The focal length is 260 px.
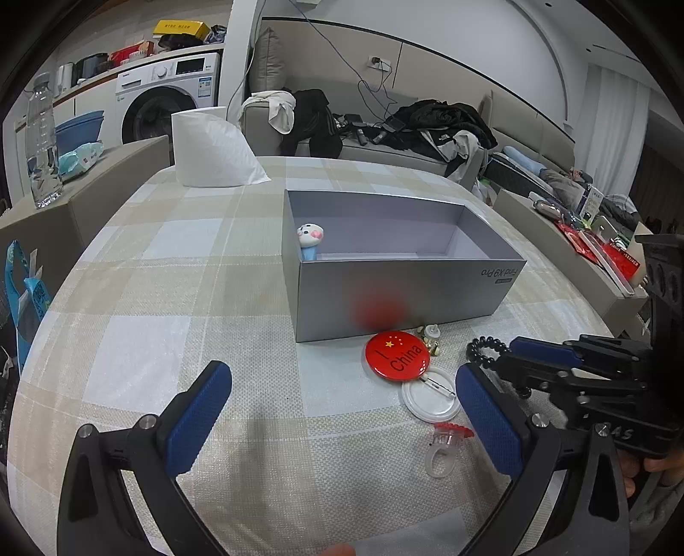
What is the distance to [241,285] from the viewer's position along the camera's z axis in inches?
7.60

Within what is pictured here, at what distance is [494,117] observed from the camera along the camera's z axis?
1.585 m

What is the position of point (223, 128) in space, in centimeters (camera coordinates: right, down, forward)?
(-17.3, -24.0, 30.4)

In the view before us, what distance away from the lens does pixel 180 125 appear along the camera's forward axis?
26.4 centimetres

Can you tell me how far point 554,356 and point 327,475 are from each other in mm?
164

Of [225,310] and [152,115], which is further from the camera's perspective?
[152,115]

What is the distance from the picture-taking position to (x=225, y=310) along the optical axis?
0.563 feet

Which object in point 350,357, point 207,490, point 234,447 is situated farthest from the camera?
point 350,357

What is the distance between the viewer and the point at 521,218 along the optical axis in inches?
16.50

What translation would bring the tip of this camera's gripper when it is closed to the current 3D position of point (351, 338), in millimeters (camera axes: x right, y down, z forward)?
(7, -4, 42)

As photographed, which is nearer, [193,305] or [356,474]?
[356,474]

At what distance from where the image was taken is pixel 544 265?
32.9 cm

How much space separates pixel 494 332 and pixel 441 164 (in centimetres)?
135.5

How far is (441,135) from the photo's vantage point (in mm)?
1227

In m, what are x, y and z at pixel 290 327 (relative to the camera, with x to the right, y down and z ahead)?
(-0.034, 0.024, 0.172)

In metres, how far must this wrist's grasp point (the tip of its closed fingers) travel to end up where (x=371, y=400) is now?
0.034

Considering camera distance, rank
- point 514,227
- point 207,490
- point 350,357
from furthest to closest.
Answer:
point 514,227 > point 350,357 > point 207,490

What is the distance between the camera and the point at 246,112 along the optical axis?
2.888ft

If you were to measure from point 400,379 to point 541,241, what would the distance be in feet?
1.402

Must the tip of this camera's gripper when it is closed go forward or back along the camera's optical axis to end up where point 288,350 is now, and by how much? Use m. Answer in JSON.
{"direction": "forward", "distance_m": 0.027}

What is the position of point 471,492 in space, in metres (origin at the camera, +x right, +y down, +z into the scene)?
(0.072, 0.111, 0.100)

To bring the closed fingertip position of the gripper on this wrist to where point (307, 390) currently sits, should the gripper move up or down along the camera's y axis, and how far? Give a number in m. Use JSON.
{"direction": "down", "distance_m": 0.021}

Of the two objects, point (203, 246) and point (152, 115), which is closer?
point (203, 246)

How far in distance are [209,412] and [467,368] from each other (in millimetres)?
103

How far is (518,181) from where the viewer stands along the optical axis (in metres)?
1.499

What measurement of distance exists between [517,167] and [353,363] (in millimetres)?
2145

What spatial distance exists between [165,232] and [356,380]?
242 millimetres
